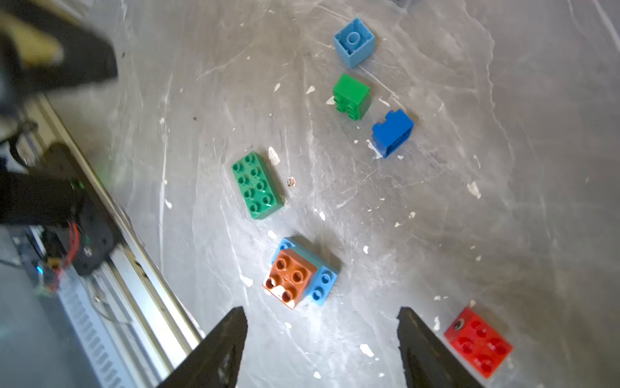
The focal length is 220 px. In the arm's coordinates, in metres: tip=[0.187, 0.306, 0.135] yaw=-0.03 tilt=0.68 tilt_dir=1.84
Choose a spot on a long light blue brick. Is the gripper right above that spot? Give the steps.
Long light blue brick: at (322, 282)
Going straight down, the gripper lands at: (347, 274)
Offset right in the picture: about -0.021 m
Offset up in the picture: about -0.005 m
Picture right, in the arm's axes = (cos(yaw), sin(yaw)) = (cos(-0.03), sin(-0.03)) = (1.000, -0.030)
Picture up, in the arm's axes = (-sin(yaw), cos(yaw)) = (0.030, 1.000)
Move = offset right * picture right + offset up * picture up = -0.021 * (1.000, -0.030) + (-0.005) * (0.030, 1.000) = (-0.021, -0.004) m
New position = tip + move = (0.187, 0.306) + (-0.021, -0.004) = (0.166, 0.302) m
Length of the move = sqrt((-0.021)^2 + (-0.004)^2) = 0.021 m
Lined up (within 0.02 m)? 0.021 >= 0.02, so no
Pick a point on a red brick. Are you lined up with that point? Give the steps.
Red brick: at (478, 340)
Going straight down, the gripper lands at: (347, 274)
Offset right in the picture: about 0.104 m
Offset up in the picture: about -0.041 m
Picture right, in the arm's axes = (cos(yaw), sin(yaw)) = (cos(-0.03), sin(-0.03)) = (1.000, -0.030)
Picture up, in the arm's axes = (-sin(yaw), cos(yaw)) = (0.030, 1.000)
Move = offset right * picture right + offset up * picture up = 0.104 * (1.000, -0.030) + (-0.041) * (0.030, 1.000) = (0.103, -0.044) m
New position = tip + move = (0.187, 0.306) + (0.103, -0.044) = (0.290, 0.262) m
Length of the move = sqrt(0.103^2 + (-0.044)^2) = 0.112 m
Lined up (within 0.02 m)? 0.112 >= 0.02, so no
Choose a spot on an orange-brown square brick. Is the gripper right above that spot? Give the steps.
Orange-brown square brick: at (291, 276)
Going straight down, the gripper lands at: (347, 274)
Offset right in the picture: about -0.043 m
Offset up in the picture: about 0.003 m
Picture right, in the arm's axes = (cos(yaw), sin(yaw)) = (cos(-0.03), sin(-0.03)) = (1.000, -0.030)
Picture up, in the arm's axes = (-sin(yaw), cos(yaw)) = (0.030, 1.000)
Move = offset right * picture right + offset up * picture up = -0.043 * (1.000, -0.030) + 0.003 * (0.030, 1.000) = (-0.043, 0.004) m
New position = tip + move = (0.187, 0.306) + (-0.043, 0.004) = (0.144, 0.310) m
Length of the move = sqrt((-0.043)^2 + 0.004^2) = 0.043 m
Lined up (within 0.02 m)? 0.043 >= 0.02, so no
